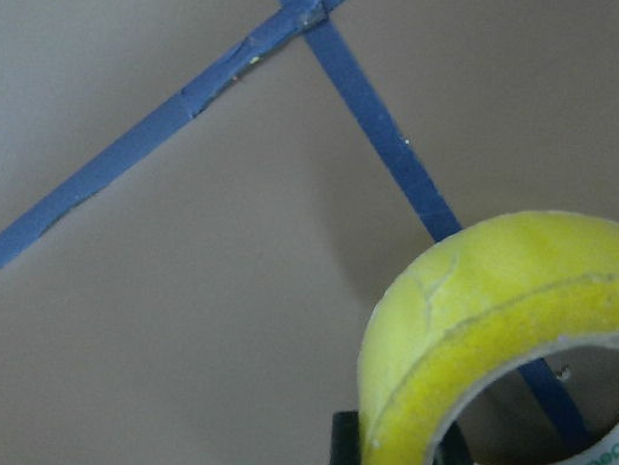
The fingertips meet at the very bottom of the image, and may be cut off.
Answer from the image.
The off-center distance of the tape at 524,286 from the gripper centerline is 1.0 inches right.
